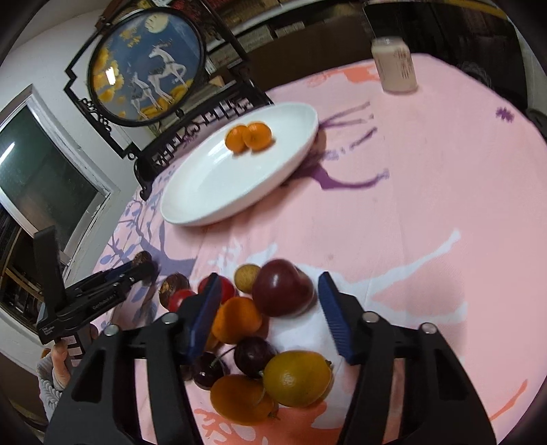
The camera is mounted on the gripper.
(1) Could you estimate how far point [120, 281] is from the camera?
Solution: Its depth is about 17.5 centimeters.
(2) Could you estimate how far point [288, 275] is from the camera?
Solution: Its depth is about 12.2 centimeters.
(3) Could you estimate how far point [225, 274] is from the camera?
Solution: Its depth is about 18.9 centimeters.
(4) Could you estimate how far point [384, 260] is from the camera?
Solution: Its depth is about 12.8 centimeters.
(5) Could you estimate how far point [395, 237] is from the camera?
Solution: Its depth is about 13.2 centimeters.
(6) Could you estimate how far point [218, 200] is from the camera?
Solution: Its depth is about 26.3 centimeters.
